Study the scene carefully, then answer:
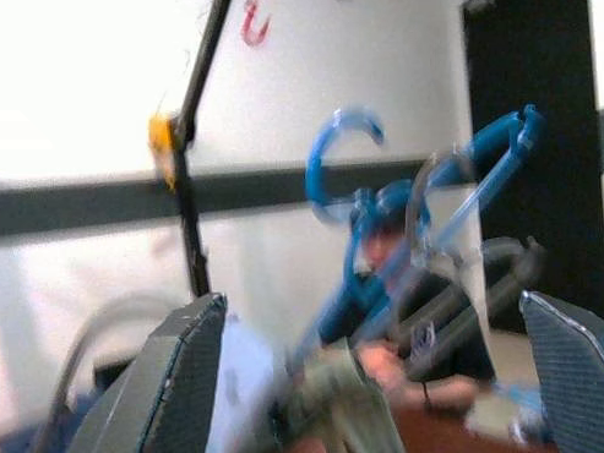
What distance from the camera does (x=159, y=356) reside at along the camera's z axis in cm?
8.3

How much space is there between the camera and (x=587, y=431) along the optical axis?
0.267ft

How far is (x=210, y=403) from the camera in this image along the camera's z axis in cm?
9.8

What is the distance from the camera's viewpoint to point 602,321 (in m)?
0.088
